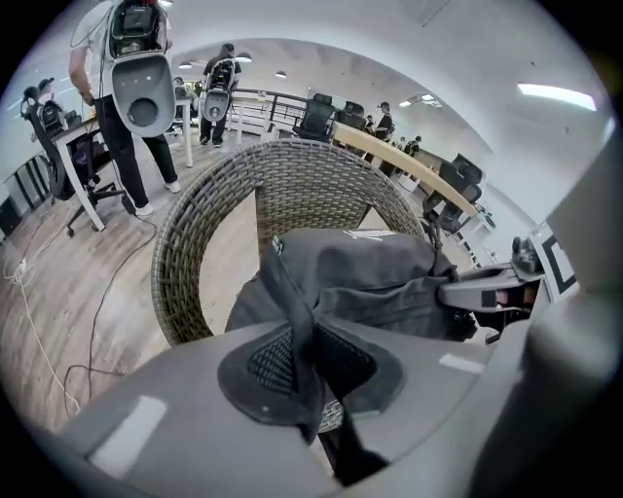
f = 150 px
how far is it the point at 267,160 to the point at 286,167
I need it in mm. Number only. 43
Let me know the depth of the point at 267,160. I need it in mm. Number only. 234
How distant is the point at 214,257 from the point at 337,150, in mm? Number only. 803
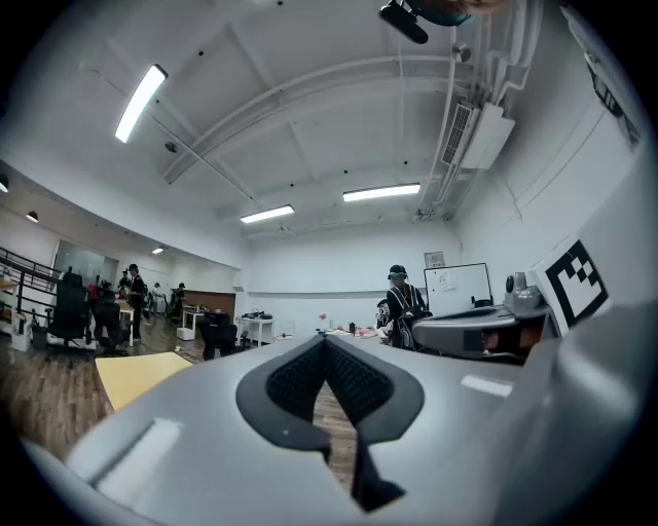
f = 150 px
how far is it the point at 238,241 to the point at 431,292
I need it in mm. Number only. 4983
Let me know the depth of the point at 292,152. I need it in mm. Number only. 2234
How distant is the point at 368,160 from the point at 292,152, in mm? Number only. 1294
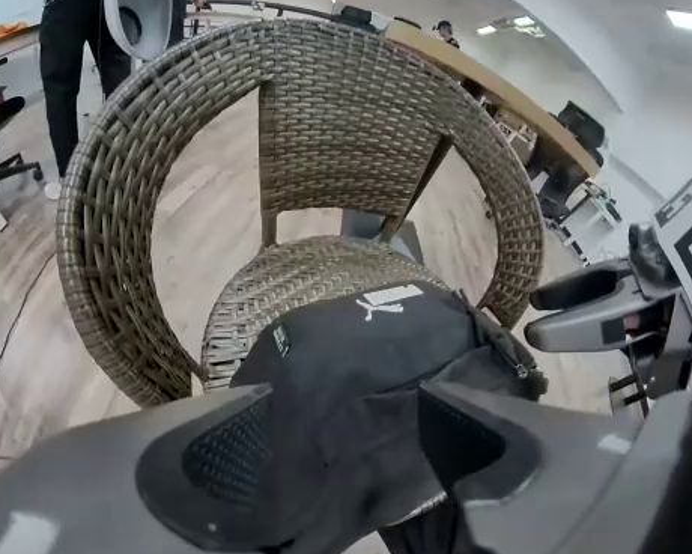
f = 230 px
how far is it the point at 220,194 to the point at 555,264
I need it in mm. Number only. 2810
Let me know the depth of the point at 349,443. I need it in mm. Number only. 146
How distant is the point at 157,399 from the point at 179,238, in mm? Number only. 775
